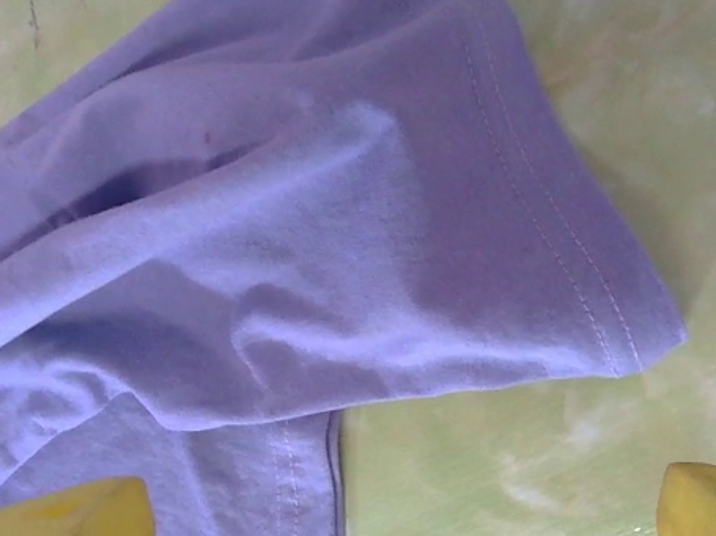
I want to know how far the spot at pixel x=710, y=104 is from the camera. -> 156 mm
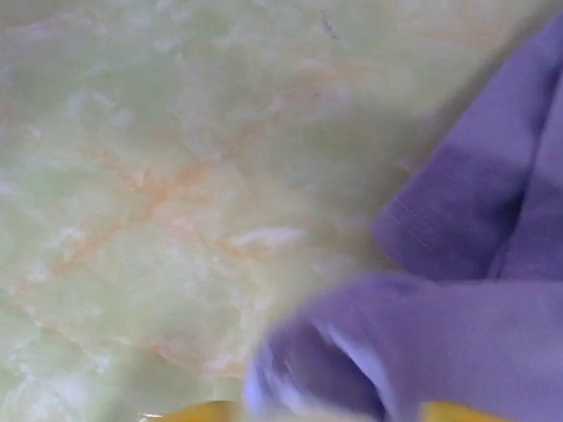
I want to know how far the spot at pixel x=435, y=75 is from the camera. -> 201 mm
